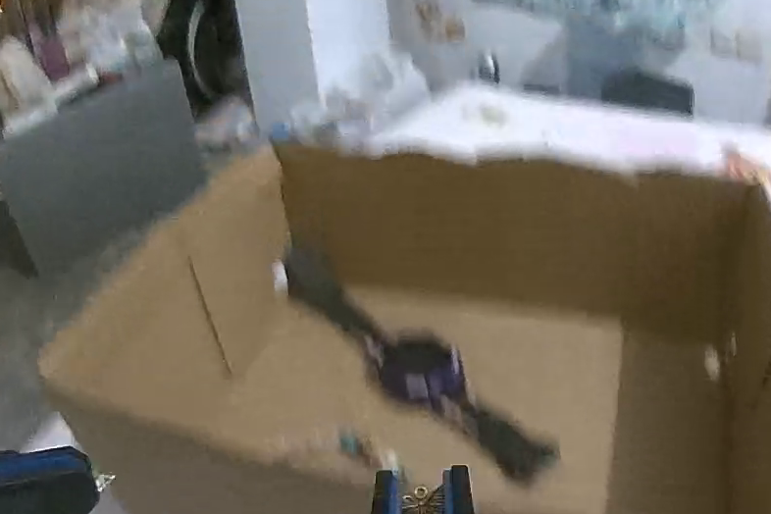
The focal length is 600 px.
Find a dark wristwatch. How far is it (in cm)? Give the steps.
Pixel: (420, 375)
Edge pixels: (390, 400), (436, 335)
Span in pixels = sqrt((436 - 390)^2 + (400 - 335)^2) = 80 px
Physical span: about 4.2 cm
Distance = focal length * physical span / span in pixels = 600 * 4.2 / 80 = 31.5 cm
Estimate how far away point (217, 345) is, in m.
0.303
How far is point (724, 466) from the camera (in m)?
0.253
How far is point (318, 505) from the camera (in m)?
0.170
